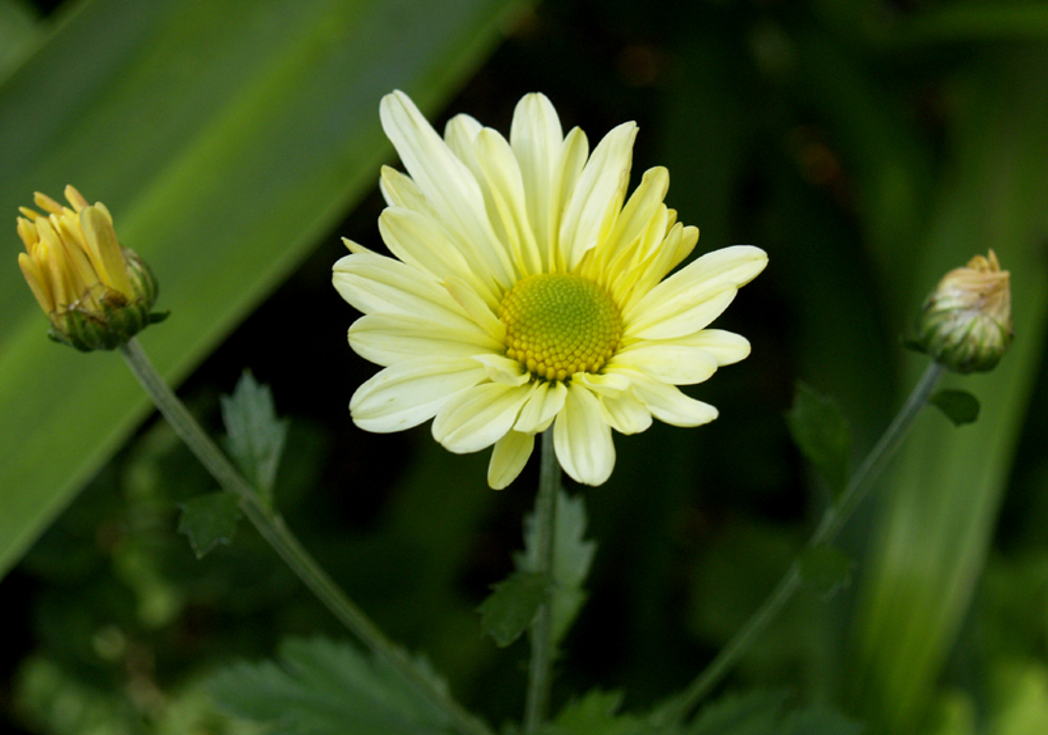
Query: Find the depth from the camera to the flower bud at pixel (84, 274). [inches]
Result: 6.8 in
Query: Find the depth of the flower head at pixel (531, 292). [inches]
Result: 7.1 in
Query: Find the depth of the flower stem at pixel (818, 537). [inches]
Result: 8.1 in
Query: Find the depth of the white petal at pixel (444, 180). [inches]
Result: 7.0 in
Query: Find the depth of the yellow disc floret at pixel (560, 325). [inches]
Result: 6.9 in
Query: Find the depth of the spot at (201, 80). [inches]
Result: 9.4 in
